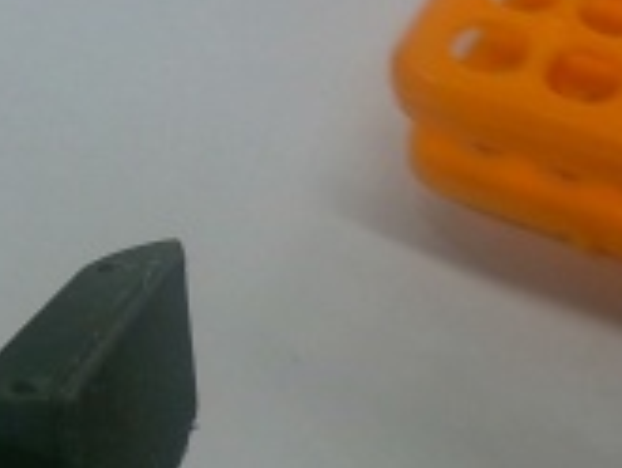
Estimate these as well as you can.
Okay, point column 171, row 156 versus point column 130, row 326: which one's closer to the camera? point column 130, row 326
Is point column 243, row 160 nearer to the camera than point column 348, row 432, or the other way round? point column 348, row 432
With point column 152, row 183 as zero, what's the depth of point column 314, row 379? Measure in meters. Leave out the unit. -0.046
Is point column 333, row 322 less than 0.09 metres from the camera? No.
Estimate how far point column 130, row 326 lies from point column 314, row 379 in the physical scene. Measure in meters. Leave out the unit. 0.118
